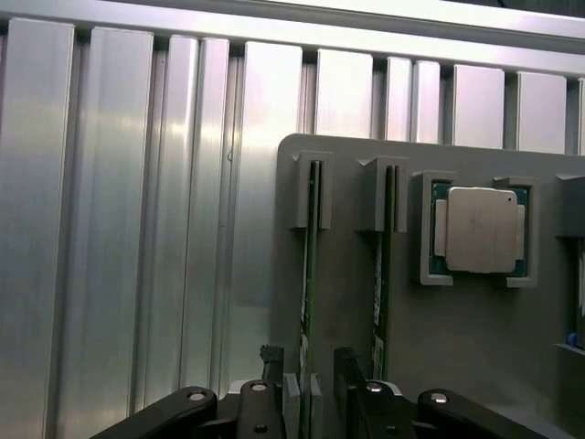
Prompt: At what distance from the camera does the grey parts holder near 475,347 appear?
Response: 19.3 cm.

Prompt: Tell me the distance from the camera to the spot at 510,251.
Response: 18.2 cm.

Prompt: Tell me the distance from the camera to the spot at 467,234.
Response: 18.0 cm.

